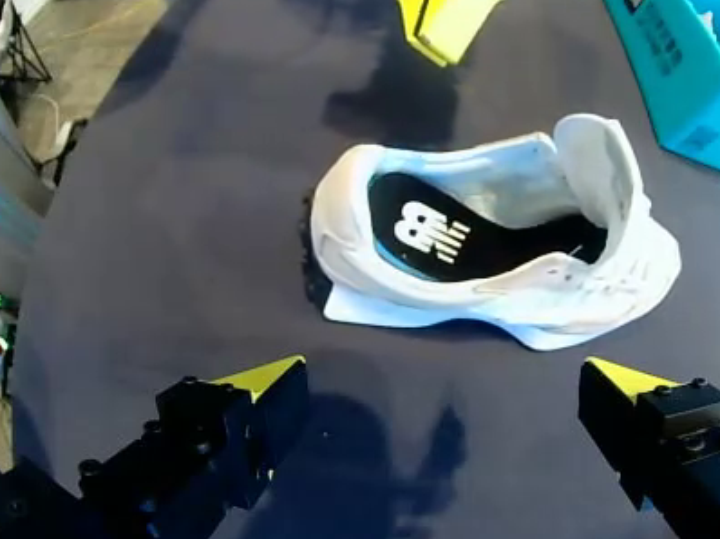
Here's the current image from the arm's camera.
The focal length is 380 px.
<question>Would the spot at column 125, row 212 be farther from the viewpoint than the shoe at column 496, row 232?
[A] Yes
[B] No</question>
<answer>A</answer>
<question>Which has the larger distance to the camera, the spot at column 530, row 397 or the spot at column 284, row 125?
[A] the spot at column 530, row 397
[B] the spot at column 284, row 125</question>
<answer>B</answer>
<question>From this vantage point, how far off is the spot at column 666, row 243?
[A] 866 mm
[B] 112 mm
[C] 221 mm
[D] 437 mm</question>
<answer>C</answer>
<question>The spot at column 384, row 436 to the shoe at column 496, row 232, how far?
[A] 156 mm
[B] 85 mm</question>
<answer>A</answer>
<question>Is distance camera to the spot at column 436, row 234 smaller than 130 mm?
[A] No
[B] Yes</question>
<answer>A</answer>
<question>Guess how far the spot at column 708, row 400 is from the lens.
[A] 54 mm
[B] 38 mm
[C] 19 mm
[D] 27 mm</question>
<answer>A</answer>
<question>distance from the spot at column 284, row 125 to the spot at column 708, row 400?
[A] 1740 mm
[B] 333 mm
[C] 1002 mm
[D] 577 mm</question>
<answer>B</answer>
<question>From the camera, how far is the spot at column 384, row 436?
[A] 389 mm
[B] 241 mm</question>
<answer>B</answer>
